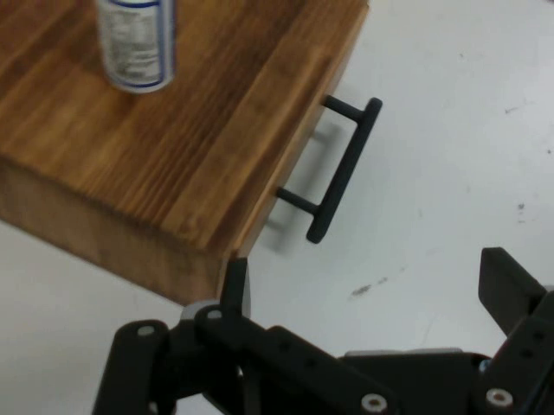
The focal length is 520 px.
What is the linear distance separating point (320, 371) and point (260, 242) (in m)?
0.402

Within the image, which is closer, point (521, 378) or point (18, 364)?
point (521, 378)

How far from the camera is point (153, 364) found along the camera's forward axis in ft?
0.377

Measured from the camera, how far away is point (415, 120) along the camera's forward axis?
2.020ft

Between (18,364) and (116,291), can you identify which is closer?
(18,364)

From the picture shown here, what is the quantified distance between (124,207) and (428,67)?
18.06 inches

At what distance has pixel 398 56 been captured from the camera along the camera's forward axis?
66.5 centimetres

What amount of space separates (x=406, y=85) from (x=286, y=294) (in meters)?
0.316

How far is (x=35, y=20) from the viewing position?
0.422 meters

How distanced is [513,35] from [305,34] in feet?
1.317

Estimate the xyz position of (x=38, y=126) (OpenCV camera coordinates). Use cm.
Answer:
(-17.2, -5.8, 38.0)

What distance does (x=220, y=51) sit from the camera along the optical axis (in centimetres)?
44.2

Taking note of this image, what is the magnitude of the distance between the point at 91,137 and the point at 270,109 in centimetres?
13.8

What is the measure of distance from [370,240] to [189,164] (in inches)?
8.78

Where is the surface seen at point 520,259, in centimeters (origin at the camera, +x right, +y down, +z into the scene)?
(25.0, 5.5, 54.3)

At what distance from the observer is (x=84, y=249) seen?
0.442 metres

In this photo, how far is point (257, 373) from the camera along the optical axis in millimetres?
115

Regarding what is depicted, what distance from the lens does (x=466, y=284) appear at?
0.519 metres

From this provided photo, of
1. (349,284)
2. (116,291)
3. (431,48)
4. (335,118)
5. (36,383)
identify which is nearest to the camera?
(36,383)

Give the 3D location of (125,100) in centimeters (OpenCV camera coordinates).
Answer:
(-11.6, -8.1, 40.3)

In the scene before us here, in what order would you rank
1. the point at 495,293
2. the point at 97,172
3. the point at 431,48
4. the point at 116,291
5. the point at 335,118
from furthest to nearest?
the point at 431,48 → the point at 335,118 → the point at 116,291 → the point at 97,172 → the point at 495,293

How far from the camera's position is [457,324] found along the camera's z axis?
49.6 cm

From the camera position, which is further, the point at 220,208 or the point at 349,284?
the point at 349,284
